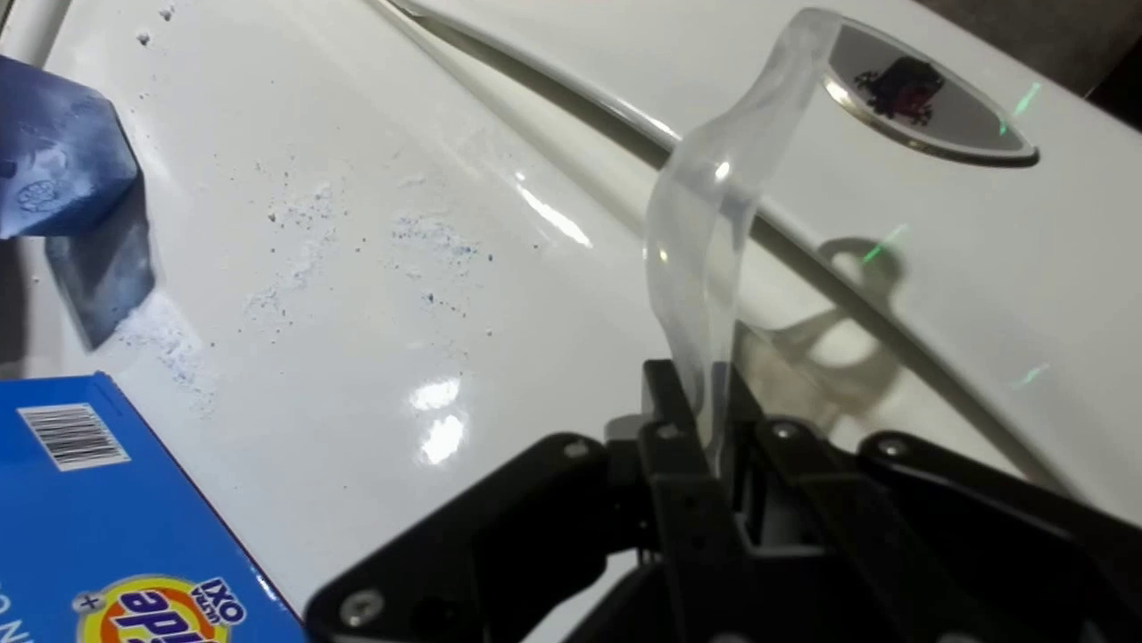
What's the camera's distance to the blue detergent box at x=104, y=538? 249 millimeters
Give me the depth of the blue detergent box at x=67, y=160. 286 millimeters
